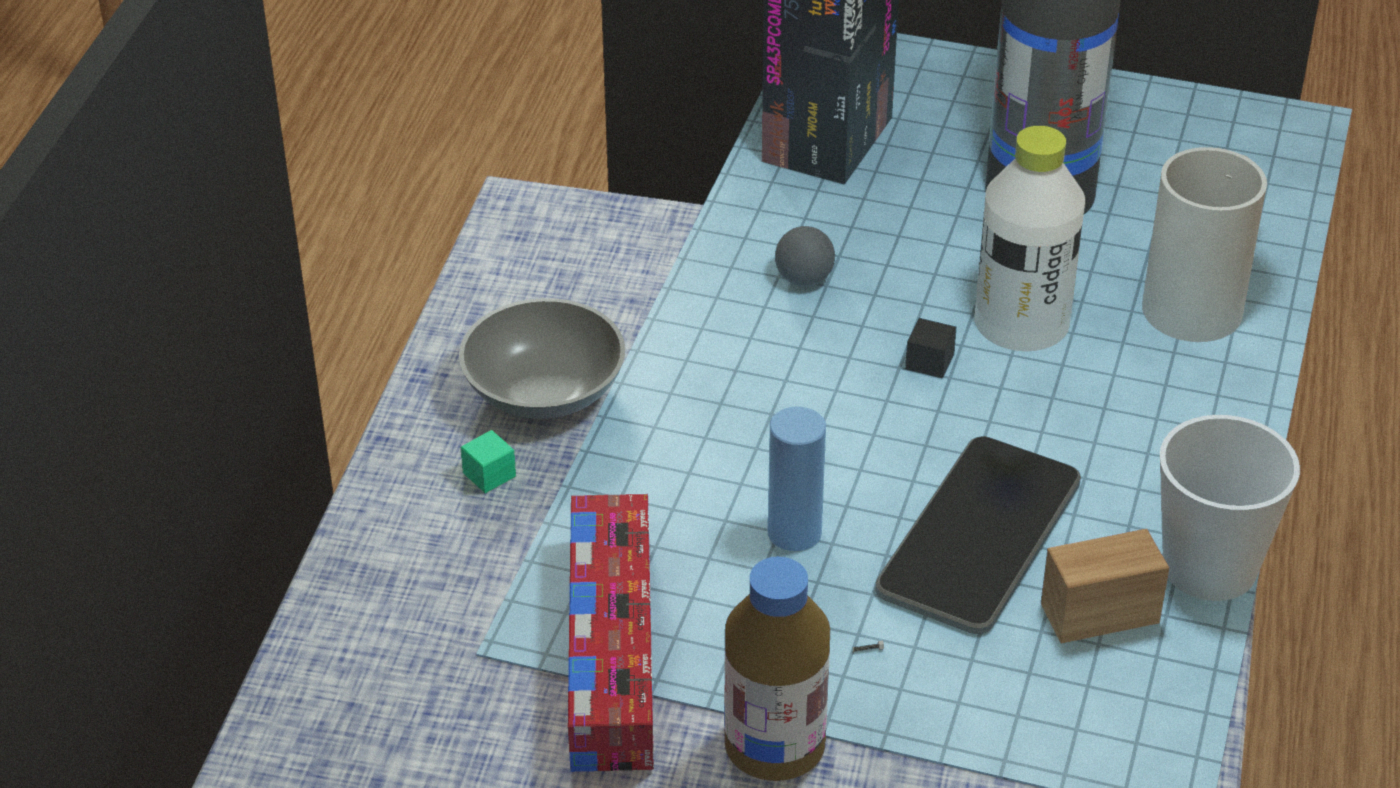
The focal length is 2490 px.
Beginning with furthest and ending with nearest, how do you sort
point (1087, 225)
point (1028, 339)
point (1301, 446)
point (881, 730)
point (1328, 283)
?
point (1328, 283) → point (1301, 446) → point (1087, 225) → point (1028, 339) → point (881, 730)

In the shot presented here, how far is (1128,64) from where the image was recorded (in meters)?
1.976

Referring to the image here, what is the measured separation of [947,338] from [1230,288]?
183mm

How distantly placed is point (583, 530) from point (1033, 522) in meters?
0.267

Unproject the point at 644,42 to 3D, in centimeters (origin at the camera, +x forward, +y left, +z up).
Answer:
(206.7, 4.6, 29.2)

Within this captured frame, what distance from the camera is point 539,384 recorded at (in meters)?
1.567

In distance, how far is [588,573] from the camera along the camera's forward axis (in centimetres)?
139.6

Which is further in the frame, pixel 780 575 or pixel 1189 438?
pixel 1189 438

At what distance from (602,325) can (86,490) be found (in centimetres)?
33.4

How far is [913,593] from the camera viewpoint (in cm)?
142.5

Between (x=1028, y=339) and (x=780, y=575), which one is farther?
(x=1028, y=339)

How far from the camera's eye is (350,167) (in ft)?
10.661

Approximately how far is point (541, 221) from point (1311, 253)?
52.0 centimetres

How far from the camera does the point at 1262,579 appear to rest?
2688mm

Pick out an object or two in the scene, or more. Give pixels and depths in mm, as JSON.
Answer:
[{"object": "bottle", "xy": [776, 674], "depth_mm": 1277}, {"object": "ball", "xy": [804, 256], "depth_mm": 1617}]

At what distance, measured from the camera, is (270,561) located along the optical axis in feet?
6.174

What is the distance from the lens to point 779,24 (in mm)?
1664

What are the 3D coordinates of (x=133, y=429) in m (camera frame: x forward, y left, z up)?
(1.584, 0.361, -0.023)
